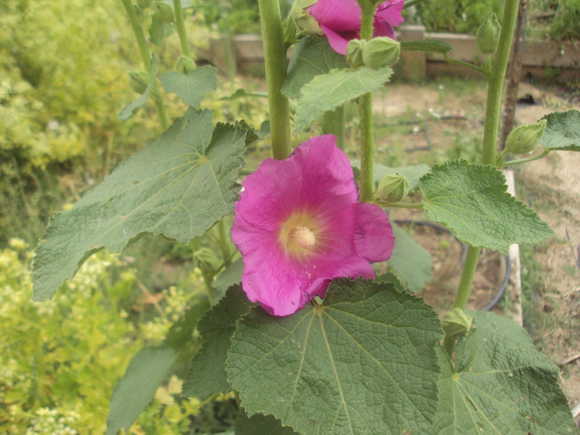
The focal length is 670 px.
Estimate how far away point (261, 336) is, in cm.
37.6
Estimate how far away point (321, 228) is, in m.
0.383
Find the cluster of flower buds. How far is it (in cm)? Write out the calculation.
Location: (373, 53)
Edge pixels: (346, 54), (400, 51)
Size in pixels = √((400 - 346)² + (54 - 51)²) = 54 px
True size ≈ 2.6 cm
Depth = focal length × true size / size in pixels = 670 × 2.6 / 54 = 32.3 cm
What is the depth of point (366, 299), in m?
0.377
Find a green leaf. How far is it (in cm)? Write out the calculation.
Location: (147, 199)
Edge pixels: (32, 276), (245, 137)
Size in pixels = √((245 - 32)² + (276 - 137)²) = 254 px
True size ≈ 14.9 cm
Depth = focal length × true size / size in pixels = 670 × 14.9 / 254 = 39.3 cm
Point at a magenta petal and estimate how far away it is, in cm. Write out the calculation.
Location: (373, 233)
Edge pixels: (365, 204), (380, 261)
Size in pixels = √((380 - 365)² + (261 - 204)²) = 59 px
True size ≈ 3.3 cm
Depth = focal length × true size / size in pixels = 670 × 3.3 / 59 = 37.5 cm
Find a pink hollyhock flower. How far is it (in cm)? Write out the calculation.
Location: (306, 227)
Edge pixels: (268, 312), (341, 152)
Size in pixels = √((341 - 268)² + (312 - 152)²) = 176 px
True size ≈ 9.7 cm
Depth = focal length × true size / size in pixels = 670 × 9.7 / 176 = 36.9 cm
